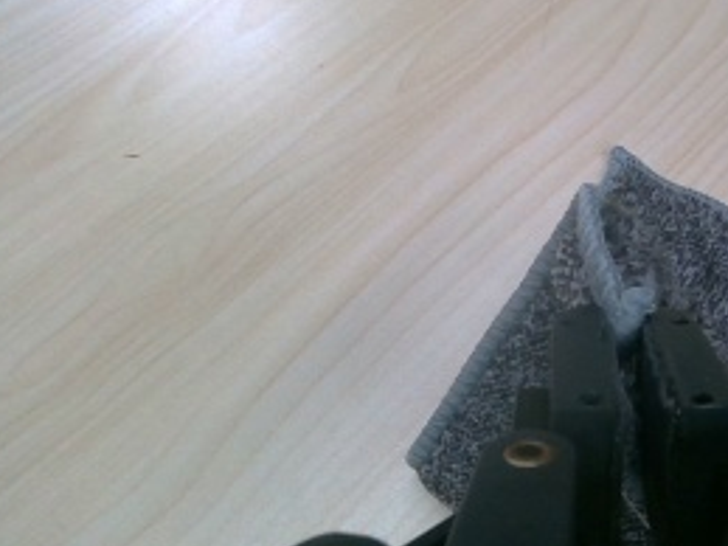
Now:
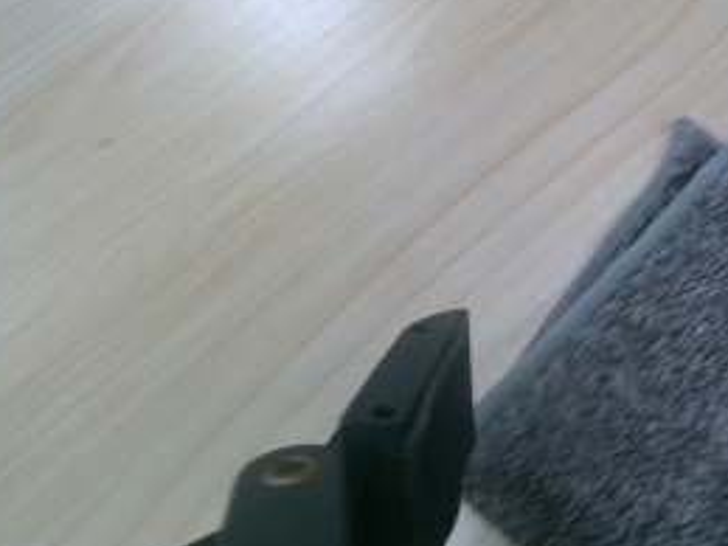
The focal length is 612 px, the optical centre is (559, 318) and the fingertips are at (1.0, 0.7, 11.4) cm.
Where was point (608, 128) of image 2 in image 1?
[560, 150]
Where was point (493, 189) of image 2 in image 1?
[470, 200]
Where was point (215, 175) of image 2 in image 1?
[235, 185]
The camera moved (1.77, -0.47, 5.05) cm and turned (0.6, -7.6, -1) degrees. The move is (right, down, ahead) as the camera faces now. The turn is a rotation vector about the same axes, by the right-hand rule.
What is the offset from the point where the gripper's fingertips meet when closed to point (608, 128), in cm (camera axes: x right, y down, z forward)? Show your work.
Match in image 1: (560, 150)
Lens distortion: small
Without the rotation = (560, 150) rotated by (-0.6, 7.6, 1) degrees = (644, 156)
Parallax in x = 644 - 608 = 36 px
Pixels from centre = 644 - 559 = 85 px
Depth = (focal length * move right - pixels from centre * move ahead) / parallax = (612 * 1.77 - 85 * 5.05) / 36 = (1083.24 - 429.25) / 36 = 653.99 / 36 = 18.2 cm
Right of the camera = (x - centre x) * depth / focal length = (608 - 559) * 18.2 / 612 = 1.5 cm
Down from the camera = (y - centre y) * depth / focal length = (128 - 318) * 18.2 / 612 = -5.7 cm
From the fingertips = (right, down, depth) - fingertips = (1.5, -5.7, 18.2) - (1.0, 0.7, 11.4) = (0.5, -6.4, 6.8) cm
Is that point where the fingertips would close? no
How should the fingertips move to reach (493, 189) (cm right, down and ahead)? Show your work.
Match in image 1: (470, 200)
Lens distortion: small
Without the rotation = (470, 200) rotated by (-0.6, 7.6, 1) degrees = (554, 207)
Parallax in x = 554 - 493 = 61 px
Pixels from centre = 554 - 559 = -5 px
Depth = (focal length * move right - pixels from centre * move ahead) / parallax = (612 * 1.77 - (-5) * 5.05) / 61 = (1083.24 - (-25.25)) / 61 = 1108.49 / 61 = 18.2 cm
Right of the camera = (x - centre x) * depth / focal length = (493 - 559) * 18.2 / 612 = -2.0 cm
Down from the camera = (y - centre y) * depth / focal length = (189 - 318) * 18.2 / 612 = -3.8 cm
From the fingertips = (right, down, depth) - fingertips = (-2.0, -3.8, 18.2) - (1.0, 0.7, 11.4) = (-3.0, -4.5, 6.8) cm
Is that point where the fingertips would close? no
